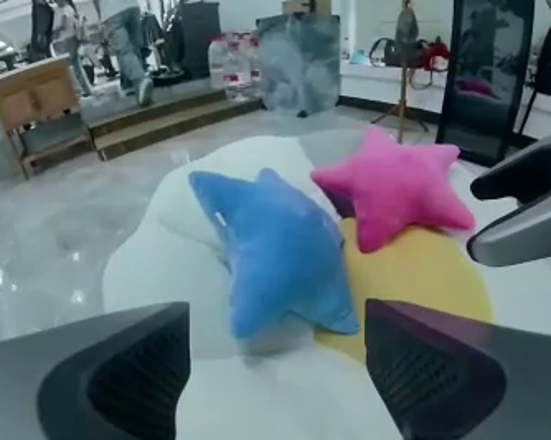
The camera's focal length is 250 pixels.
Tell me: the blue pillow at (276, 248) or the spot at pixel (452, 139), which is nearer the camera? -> The blue pillow at (276, 248).
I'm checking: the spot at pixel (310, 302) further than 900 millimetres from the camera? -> No.
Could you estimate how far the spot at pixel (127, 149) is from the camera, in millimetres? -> 1678 millimetres.
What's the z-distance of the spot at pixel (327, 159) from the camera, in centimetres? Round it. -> 73 centimetres.
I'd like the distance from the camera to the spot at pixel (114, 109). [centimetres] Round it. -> 200 centimetres.
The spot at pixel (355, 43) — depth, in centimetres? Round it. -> 197 centimetres.
